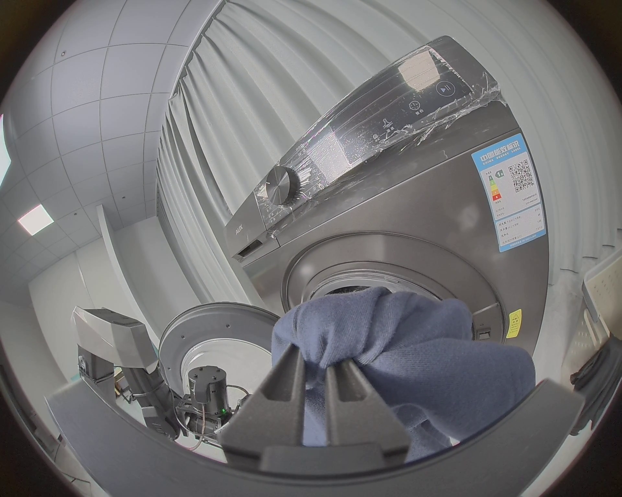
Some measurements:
(1) How much distance separates the camera from the open door at pixel (220, 323)? Answer in a sentence.
Solution: It's roughly 35.5 cm from the lens.
(2) What depth does the camera see point (233, 143) at? Tell me briefly.
Solution: Somewhere near 98.8 cm.
(3) Tell me: point (397, 155) or point (221, 197), which is nearer the camera? Tell me briefly.
Solution: Point (397, 155), it seems.
